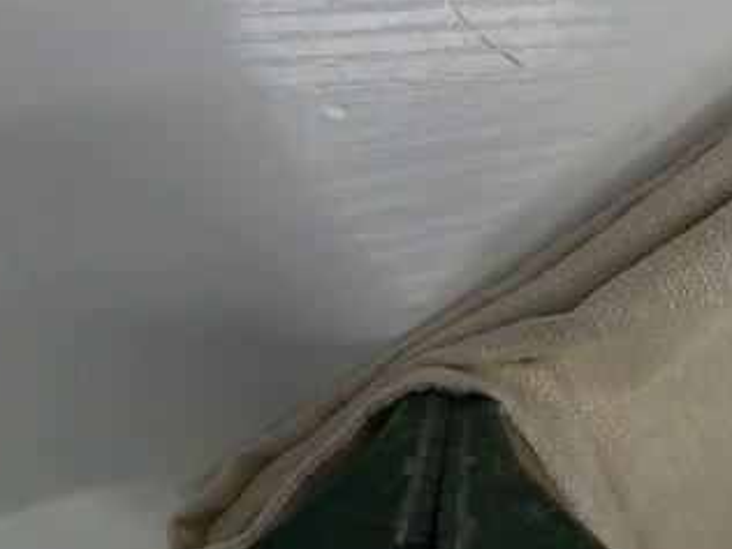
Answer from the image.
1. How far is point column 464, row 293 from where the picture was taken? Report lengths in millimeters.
147mm
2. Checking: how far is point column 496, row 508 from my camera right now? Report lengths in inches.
3.5in
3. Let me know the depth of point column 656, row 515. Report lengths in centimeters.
19.6cm
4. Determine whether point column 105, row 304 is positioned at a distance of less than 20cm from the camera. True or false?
true
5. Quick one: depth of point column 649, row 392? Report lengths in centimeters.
16.8cm
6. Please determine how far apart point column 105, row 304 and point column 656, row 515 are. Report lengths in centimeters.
13.2cm
